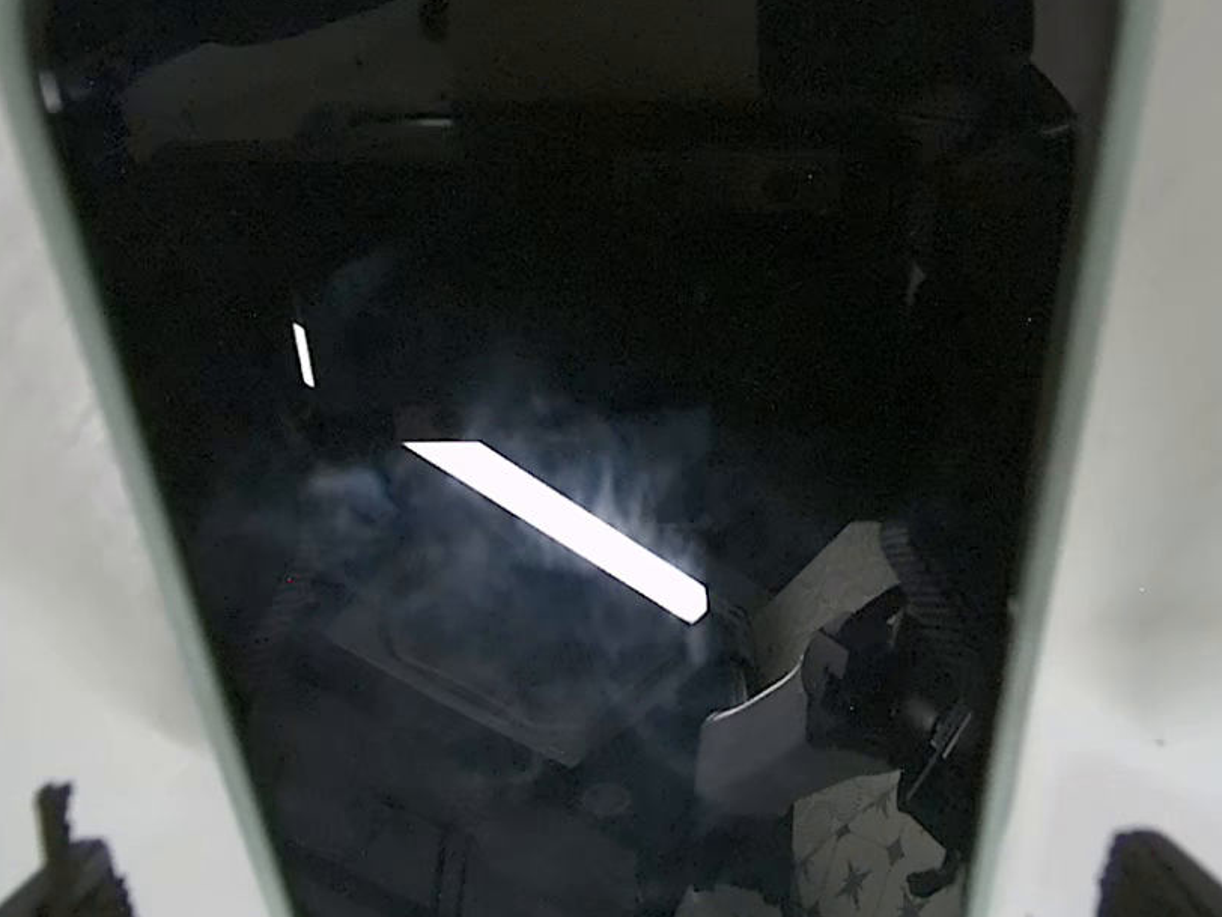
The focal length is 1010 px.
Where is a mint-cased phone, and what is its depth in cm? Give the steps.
Location: (563, 456)
Opposite edges: (144, 514), (1067, 470)
Size in the image = sqrt((1067 - 144)^2 + (514 - 470)^2) = 924 px
Physical size ≈ 8.0 cm
Depth = focal length * physical size / size in the image = 1010 * 8.0 / 924 = 8.7 cm
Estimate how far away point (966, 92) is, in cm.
7.2
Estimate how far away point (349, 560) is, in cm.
9.2
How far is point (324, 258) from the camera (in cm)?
7.9
